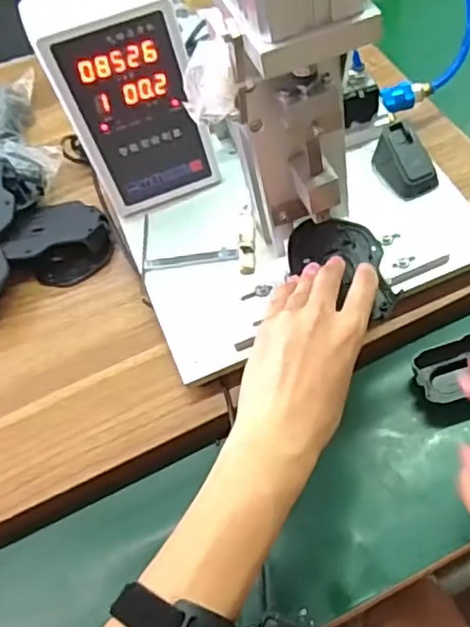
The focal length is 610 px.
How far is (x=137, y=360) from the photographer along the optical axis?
555 mm

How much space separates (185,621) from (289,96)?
31.4 centimetres

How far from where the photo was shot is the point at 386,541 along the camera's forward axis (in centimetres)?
45.2

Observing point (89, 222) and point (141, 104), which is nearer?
point (141, 104)

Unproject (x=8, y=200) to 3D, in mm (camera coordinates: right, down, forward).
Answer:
(-216, -106, 660)

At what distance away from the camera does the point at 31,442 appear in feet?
1.701

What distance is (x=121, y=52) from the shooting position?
0.530m

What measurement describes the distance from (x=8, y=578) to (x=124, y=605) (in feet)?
0.642

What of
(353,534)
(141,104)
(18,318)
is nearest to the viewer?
(353,534)

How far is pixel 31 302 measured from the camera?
635mm

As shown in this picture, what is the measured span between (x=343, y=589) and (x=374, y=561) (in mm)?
32

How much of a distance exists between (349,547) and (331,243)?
245 millimetres

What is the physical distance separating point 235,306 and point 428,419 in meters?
0.191

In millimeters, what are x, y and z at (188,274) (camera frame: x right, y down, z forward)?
(-39, -33, 575)

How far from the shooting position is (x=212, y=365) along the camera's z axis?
20.17 inches

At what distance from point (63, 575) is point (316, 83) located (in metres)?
0.402

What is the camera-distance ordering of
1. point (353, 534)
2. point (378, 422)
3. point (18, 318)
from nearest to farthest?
point (353, 534), point (378, 422), point (18, 318)

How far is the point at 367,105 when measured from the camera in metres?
0.605

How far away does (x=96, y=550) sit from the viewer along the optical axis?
0.493 meters

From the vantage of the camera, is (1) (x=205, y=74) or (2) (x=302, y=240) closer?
(1) (x=205, y=74)

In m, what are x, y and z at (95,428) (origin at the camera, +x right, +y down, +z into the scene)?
(-0.112, 0.098, 0.522)

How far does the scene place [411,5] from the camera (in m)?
0.899
